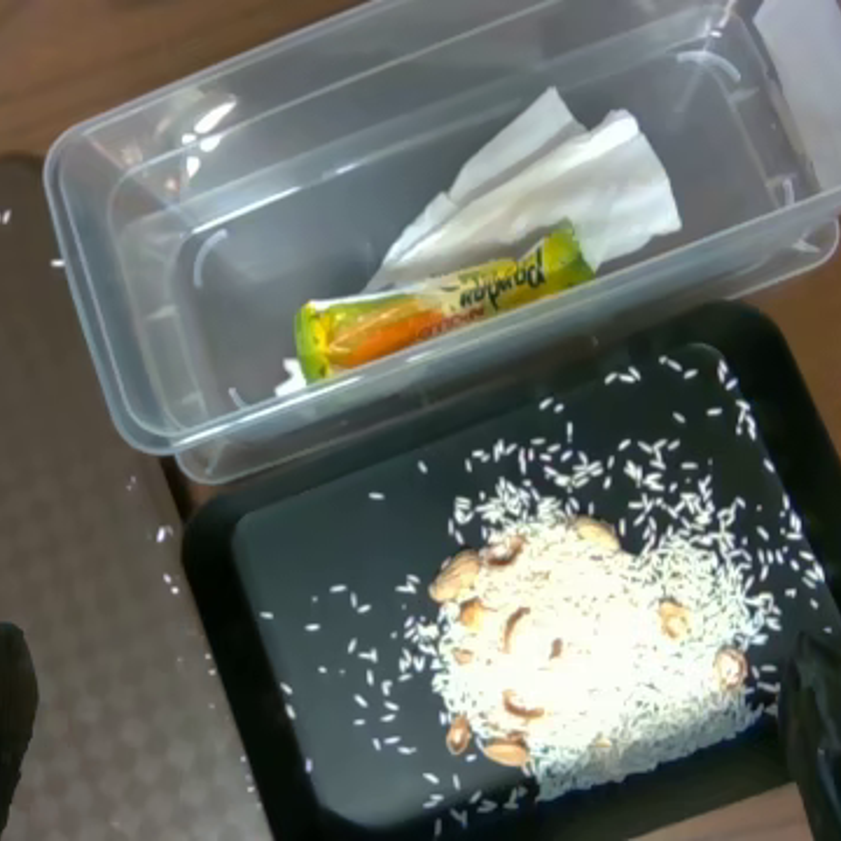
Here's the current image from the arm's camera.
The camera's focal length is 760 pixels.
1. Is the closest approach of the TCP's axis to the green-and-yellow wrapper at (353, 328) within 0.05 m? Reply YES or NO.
YES.
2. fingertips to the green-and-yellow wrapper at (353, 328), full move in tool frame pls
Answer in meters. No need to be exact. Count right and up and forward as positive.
(-0.02, -0.03, 0.24)
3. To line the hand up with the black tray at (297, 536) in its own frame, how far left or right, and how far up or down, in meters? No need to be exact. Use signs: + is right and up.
(-0.05, -0.13)
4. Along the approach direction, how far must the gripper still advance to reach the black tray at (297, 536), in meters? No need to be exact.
0.23
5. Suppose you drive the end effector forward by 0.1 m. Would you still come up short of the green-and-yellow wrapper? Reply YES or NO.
YES.
